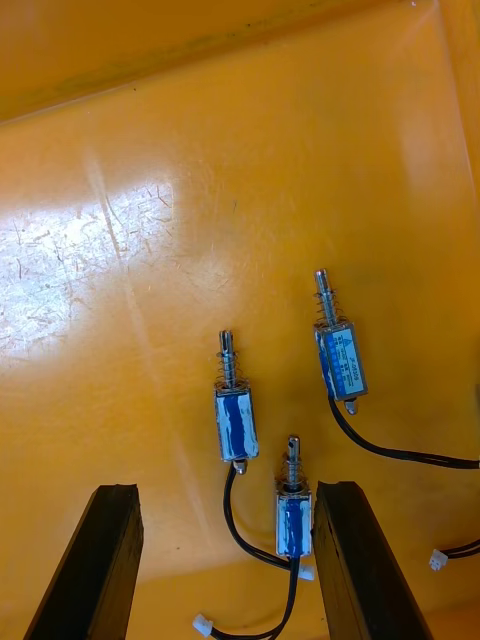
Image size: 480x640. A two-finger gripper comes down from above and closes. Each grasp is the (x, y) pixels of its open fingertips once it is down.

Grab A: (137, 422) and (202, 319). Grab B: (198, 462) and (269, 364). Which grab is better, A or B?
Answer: B

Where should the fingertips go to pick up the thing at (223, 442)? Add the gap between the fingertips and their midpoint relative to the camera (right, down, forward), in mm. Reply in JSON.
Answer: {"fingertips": [[190, 413], [278, 401]], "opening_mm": 39, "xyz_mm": [2, 42, 171]}

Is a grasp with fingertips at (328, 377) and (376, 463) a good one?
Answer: No

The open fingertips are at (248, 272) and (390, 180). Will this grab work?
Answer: No

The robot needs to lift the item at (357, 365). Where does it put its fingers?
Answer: [[302, 417], [385, 366]]

